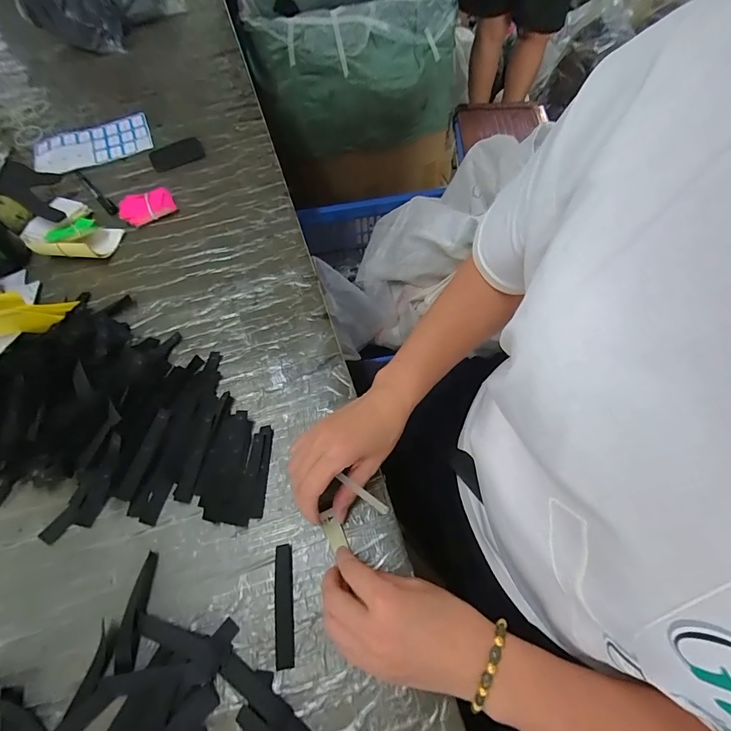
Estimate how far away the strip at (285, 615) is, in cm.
34.6
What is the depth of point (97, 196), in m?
0.648
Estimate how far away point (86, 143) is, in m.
0.711
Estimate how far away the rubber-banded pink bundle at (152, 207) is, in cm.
61.0
